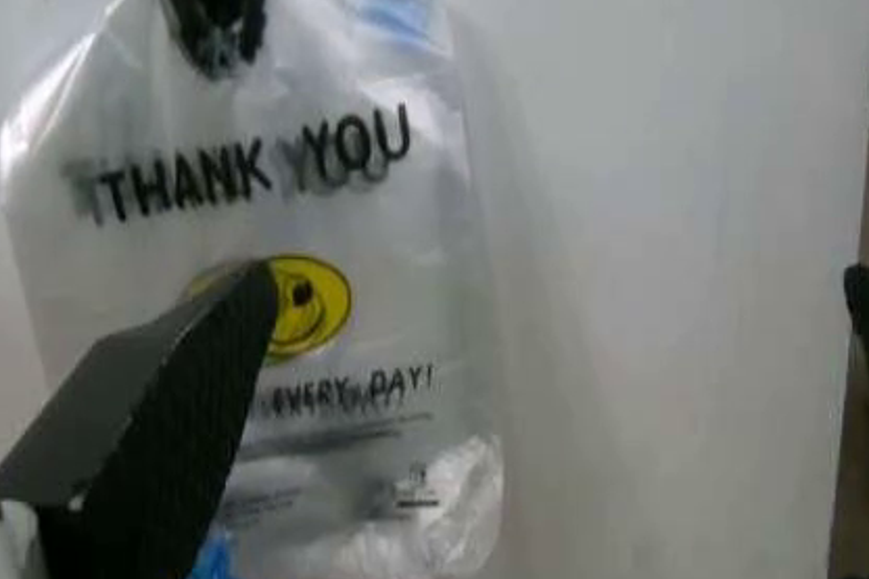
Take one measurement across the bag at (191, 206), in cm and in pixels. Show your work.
Real size ≈ 34.2 cm
Edge pixels: (9, 229), (468, 173)
Apparent size = √((468 − 9)² + (229 − 173)²) = 462 px
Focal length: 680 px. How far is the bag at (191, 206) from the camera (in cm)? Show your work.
Distance = focal length × real size / apparent size = 680 × 34.2 / 462 = 50.3 cm
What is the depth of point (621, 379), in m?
0.590
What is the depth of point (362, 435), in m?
0.532
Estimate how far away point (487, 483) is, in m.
0.507
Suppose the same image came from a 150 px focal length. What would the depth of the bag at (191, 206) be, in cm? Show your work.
Distance = focal length × real size / apparent size = 150 × 34.2 / 462 = 11.1 cm
